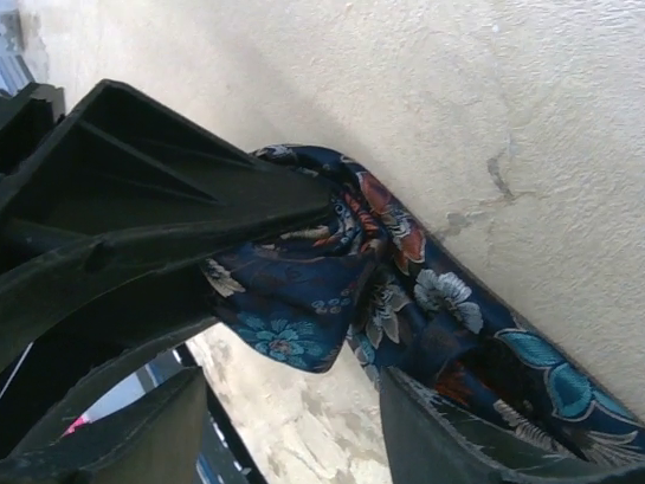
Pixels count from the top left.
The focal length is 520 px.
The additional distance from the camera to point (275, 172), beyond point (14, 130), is 3.1 cm.
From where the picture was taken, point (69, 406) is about 14.1 cm away.
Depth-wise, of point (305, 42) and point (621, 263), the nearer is point (621, 263).
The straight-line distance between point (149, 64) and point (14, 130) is 16.2 cm.
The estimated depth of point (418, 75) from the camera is 14.6 cm.
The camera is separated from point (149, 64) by 28.6 cm.
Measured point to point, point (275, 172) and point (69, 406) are 9.4 cm apart.
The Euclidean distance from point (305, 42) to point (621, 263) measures 12.1 cm.
